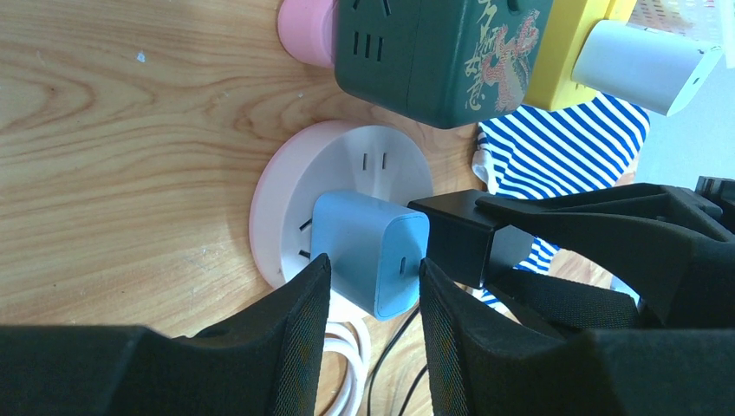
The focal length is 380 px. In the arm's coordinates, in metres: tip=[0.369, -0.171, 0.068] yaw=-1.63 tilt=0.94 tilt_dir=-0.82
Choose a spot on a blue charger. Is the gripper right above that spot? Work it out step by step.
Blue charger: at (371, 233)
Where the gripper would land: (372, 258)
Offset right in the picture: about -0.008 m
Offset up in the picture: about 0.014 m
Picture right, in the arm's axes = (cos(yaw), sin(yaw)) = (cos(-1.63), sin(-1.63)) = (-0.059, -0.998)
Picture up, in the arm's axes = (-sin(yaw), cos(yaw)) = (0.998, -0.059)
Move = offset right * picture right + offset up * picture up = -0.008 * (-0.059, -0.998) + 0.014 * (0.998, -0.059) = (0.014, 0.007) m
Target = tip + move = (0.369, -0.171) + (0.014, 0.007) = (0.383, -0.164) m
Distance to move = sqrt(0.014^2 + 0.007^2) = 0.016 m
Lined up (within 0.02 m)? 0.016 < 0.02, so yes
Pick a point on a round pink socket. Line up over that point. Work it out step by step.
Round pink socket: at (315, 17)
Where the gripper would land: (372, 258)
Offset right in the picture: about -0.006 m
Offset up in the picture: about 0.091 m
Picture right, in the arm's axes = (cos(yaw), sin(yaw)) = (cos(-1.63), sin(-1.63)) = (-0.059, -0.998)
Picture up, in the arm's axes = (-sin(yaw), cos(yaw)) = (0.998, -0.059)
Move = offset right * picture right + offset up * picture up = -0.006 * (-0.059, -0.998) + 0.091 * (0.998, -0.059) = (0.091, 0.001) m
Target = tip + move = (0.369, -0.171) + (0.091, 0.001) = (0.460, -0.170) m
Distance to move = sqrt(0.091^2 + 0.001^2) = 0.091 m
Lined up to begin with (within 0.02 m)? 0.091 >= 0.02, so no
